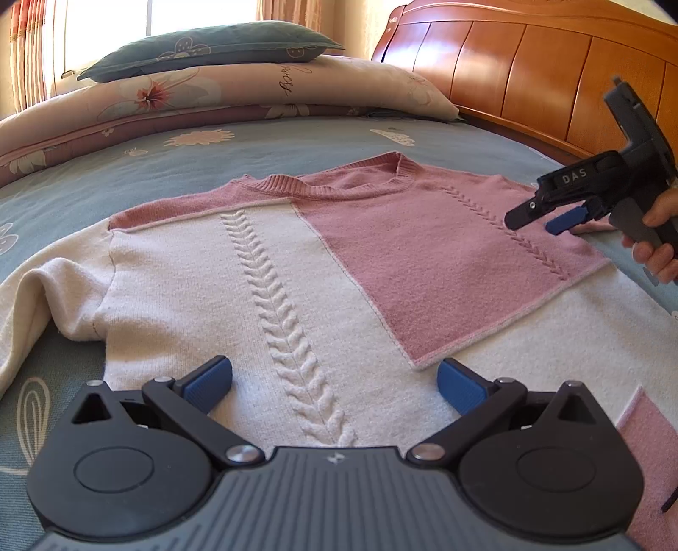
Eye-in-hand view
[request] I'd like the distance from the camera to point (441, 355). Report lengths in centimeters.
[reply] 15.4 centimeters.
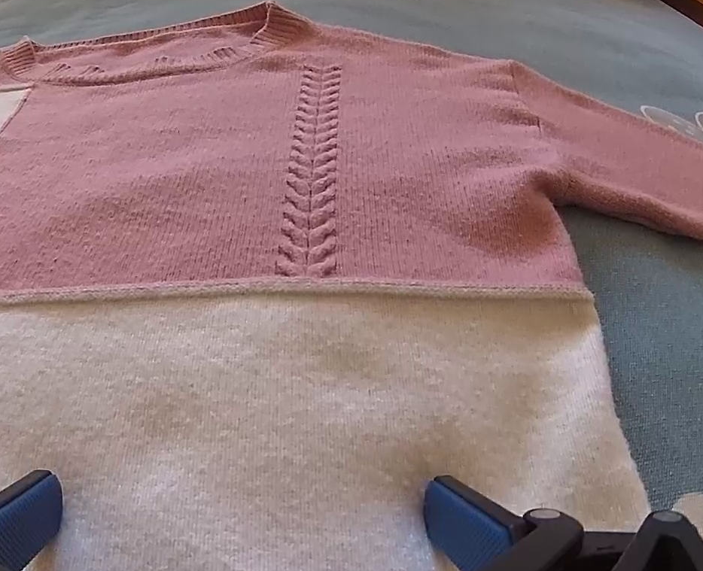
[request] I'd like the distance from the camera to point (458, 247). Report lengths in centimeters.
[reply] 21.2 centimeters.
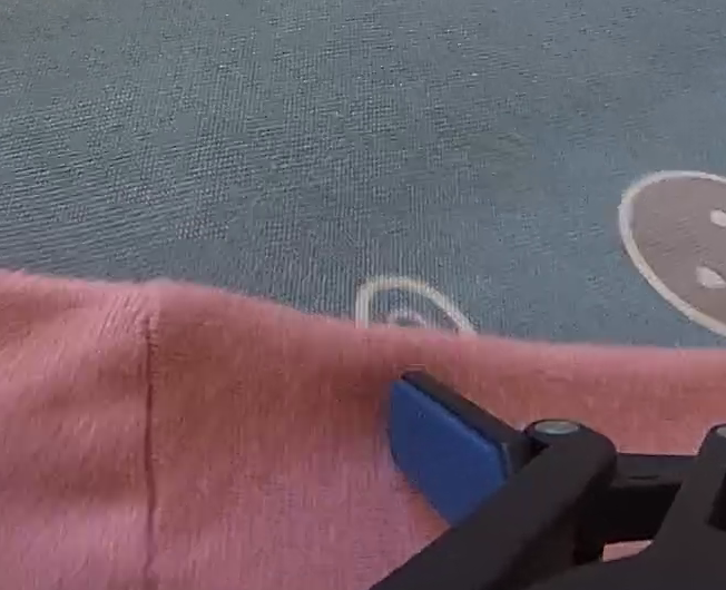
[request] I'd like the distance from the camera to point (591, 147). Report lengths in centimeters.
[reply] 21.9 centimeters.
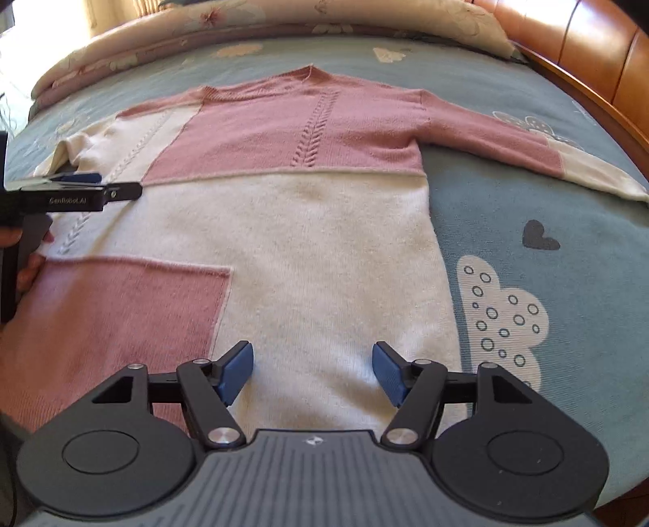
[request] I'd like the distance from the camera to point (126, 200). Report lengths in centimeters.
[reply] 24.1 centimeters.
